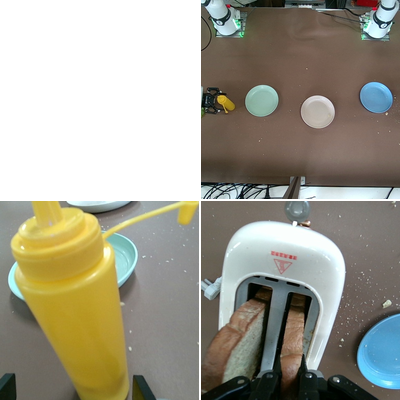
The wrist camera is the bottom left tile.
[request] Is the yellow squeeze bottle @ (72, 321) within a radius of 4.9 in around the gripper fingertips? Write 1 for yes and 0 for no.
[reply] 1
